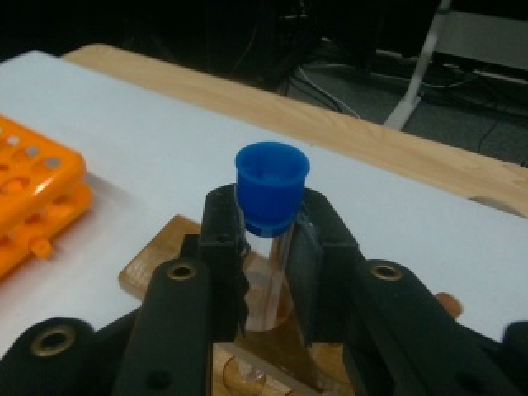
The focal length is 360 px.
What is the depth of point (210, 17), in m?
1.33
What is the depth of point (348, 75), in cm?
178.8
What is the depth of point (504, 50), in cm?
128.1
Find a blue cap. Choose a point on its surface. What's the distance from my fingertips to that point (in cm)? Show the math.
Where the fingertips would meet: pixel (255, 218), depth ≈ 11.2 cm
Blue cap: pixel (273, 165), depth ≈ 7.2 cm
Ahead = object depth − fingertip depth = 7.2 − 11.2 = -4.0 cm
Right of the fingertips ≈ 0.0 cm
Down from the fingertips ≈ -1.3 cm
Straight-line distance = √(ahead² + right² + down²) = √((-4.0)² + 0.0² + (-1.3)²) = 4.2 cm
